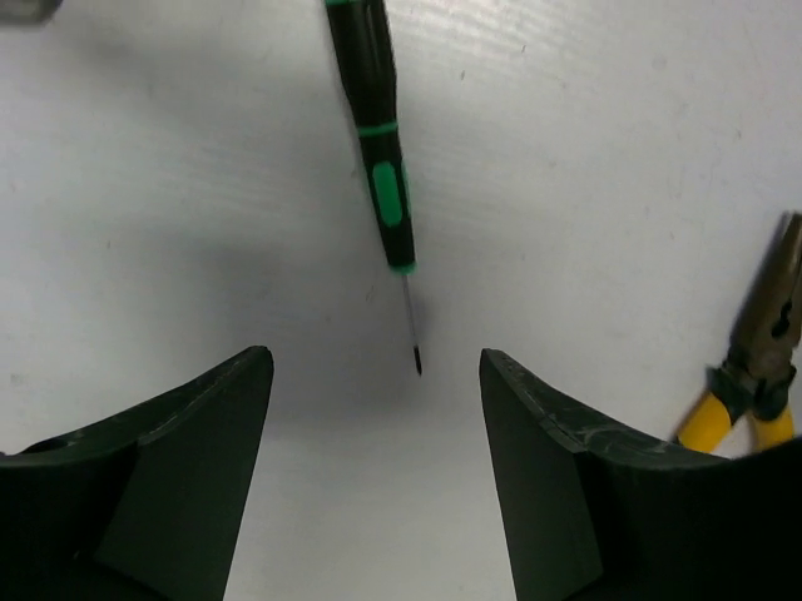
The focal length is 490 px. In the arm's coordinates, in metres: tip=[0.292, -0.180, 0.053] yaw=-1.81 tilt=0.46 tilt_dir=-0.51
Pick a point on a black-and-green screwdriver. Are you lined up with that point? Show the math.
Black-and-green screwdriver: at (381, 163)
Going straight down, the gripper lands at: (364, 304)
Error right in the picture ≈ 0.005 m
Error up in the picture ≈ 0.054 m
Picture right, in the arm's axes = (cos(yaw), sin(yaw)) = (cos(-1.81), sin(-1.81)) = (-0.237, -0.972)
Picture up, in the arm's axes = (-sin(yaw), cos(yaw)) = (0.972, -0.237)
Move = error right × picture right + error up × picture up = 0.005 × (-0.237, -0.972) + 0.054 × (0.972, -0.237) = (0.051, -0.018) m
New position = tip + move = (0.292, -0.180) + (0.051, -0.018) = (0.343, -0.198) m
Distance to move = √(0.051² + (-0.018)²) = 0.054 m
Lined up (within 0.02 m)? 0.054 ≥ 0.02, so no
